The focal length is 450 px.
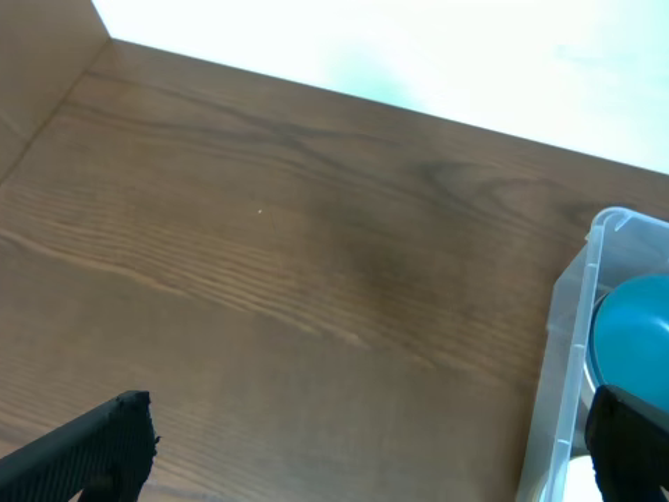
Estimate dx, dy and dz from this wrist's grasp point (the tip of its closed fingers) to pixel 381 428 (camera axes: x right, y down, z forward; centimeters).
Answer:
(4.5, 15.3, 37.7)

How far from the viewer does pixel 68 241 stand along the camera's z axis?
56.6 centimetres

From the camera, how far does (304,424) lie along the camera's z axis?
1.556ft

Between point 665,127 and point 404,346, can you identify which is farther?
point 665,127

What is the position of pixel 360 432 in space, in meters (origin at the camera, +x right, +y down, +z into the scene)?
(0.027, 0.190, 0.470)

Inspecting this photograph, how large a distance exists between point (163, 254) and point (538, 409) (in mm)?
463

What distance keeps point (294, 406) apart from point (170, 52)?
1.830 feet

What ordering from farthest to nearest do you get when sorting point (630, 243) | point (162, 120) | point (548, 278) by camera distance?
point (162, 120), point (548, 278), point (630, 243)

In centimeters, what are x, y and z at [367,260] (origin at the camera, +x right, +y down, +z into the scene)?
(4.1, 1.1, 55.4)

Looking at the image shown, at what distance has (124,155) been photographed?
62.0 centimetres

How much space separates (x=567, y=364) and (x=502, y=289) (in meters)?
0.152

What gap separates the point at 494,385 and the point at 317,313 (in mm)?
214

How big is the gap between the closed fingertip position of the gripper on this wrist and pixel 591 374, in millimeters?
402

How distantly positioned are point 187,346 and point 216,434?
0.101 meters

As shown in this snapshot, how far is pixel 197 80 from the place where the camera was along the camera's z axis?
678mm

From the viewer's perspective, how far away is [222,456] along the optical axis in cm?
46.2

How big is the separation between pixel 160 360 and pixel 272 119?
0.353m

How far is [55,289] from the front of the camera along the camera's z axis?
540 mm

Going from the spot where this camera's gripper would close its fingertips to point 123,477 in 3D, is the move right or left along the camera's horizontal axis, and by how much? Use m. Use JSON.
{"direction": "left", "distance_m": 0.046}

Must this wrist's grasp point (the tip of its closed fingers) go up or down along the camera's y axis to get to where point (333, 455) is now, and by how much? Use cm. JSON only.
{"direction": "down", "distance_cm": 17.5}

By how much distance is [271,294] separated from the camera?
1.758ft

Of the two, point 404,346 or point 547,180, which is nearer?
point 404,346

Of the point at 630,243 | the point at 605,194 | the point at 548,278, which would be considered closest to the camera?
the point at 630,243

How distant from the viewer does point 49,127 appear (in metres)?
0.640

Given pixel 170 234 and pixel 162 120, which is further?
pixel 162 120

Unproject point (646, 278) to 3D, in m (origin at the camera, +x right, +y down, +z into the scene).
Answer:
(0.314, 0.027, 0.435)

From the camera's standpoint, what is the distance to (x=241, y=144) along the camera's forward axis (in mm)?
629
